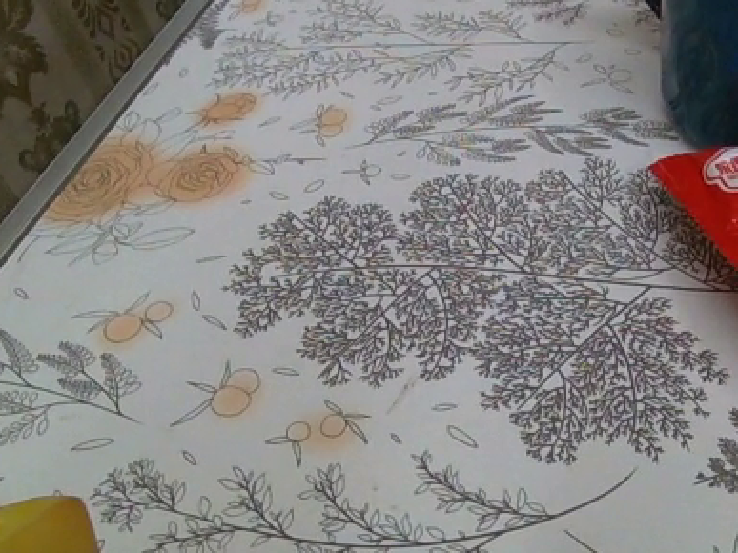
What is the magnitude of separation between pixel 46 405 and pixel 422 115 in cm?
15.4

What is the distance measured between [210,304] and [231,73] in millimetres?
127

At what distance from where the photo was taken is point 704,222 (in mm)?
184

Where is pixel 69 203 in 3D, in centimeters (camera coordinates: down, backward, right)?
(-2.7, -27.8, -10.7)

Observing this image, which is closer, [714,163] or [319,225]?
[714,163]

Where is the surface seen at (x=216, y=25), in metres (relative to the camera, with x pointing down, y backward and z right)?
(-0.115, -0.346, -0.069)

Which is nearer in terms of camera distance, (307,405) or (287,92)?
(307,405)

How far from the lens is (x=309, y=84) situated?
0.981 ft

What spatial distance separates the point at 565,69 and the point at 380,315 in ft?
0.421

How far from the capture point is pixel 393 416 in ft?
0.626

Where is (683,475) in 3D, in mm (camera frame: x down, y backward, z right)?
(46, -163, 72)

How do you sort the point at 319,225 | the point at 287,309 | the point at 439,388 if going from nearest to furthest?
the point at 439,388, the point at 287,309, the point at 319,225

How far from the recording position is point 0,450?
210 mm

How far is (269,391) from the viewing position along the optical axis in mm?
204

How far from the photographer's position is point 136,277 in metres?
0.245

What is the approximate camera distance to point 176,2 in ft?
1.522

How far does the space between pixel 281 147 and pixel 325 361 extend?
99mm

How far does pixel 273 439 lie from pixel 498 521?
0.061m

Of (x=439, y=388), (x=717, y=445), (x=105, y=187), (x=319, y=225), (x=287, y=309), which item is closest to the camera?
(x=717, y=445)

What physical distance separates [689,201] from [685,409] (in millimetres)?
57

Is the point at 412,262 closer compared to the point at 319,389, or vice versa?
the point at 319,389

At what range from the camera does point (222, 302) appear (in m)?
0.230

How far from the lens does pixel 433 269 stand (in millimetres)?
220
